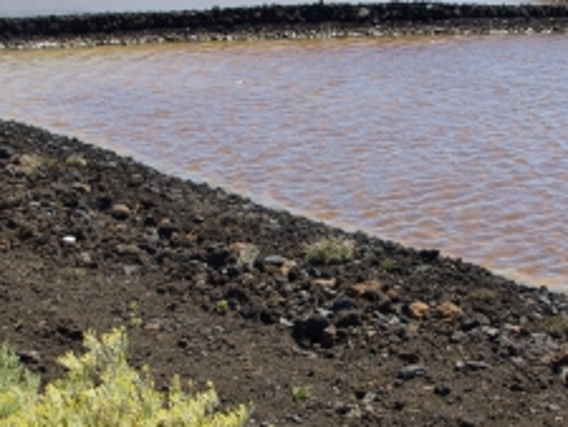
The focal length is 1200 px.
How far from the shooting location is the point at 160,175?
1237cm

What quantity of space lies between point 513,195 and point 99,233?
4.51 m

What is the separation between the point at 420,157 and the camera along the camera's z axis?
14040 millimetres

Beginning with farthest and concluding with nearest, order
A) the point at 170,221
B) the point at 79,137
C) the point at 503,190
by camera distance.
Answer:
the point at 79,137 > the point at 503,190 > the point at 170,221

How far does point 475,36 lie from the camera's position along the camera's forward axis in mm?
26749

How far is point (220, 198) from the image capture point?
37.4 ft

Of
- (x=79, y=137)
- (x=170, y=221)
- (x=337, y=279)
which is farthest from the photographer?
(x=79, y=137)

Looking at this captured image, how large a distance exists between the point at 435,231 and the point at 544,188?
7.05 feet

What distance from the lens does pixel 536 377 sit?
6909 millimetres

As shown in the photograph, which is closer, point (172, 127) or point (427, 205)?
point (427, 205)

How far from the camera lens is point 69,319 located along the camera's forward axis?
24.3 feet

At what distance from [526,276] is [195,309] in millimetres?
2896

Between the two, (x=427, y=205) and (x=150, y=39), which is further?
(x=150, y=39)

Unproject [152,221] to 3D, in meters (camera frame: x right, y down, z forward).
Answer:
(-1.11, 0.06, 10.27)

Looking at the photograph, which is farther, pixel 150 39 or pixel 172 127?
pixel 150 39

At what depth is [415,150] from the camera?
14.5 metres

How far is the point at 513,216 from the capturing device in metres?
11.3

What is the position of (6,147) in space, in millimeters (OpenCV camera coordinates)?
(-2960, -704, 12948)

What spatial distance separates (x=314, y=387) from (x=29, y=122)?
10.5 meters

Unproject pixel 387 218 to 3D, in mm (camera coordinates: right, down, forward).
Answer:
(979, 47, 11283)

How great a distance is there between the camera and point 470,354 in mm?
7262

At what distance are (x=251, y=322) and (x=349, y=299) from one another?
2.33 ft

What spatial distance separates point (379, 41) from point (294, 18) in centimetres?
242
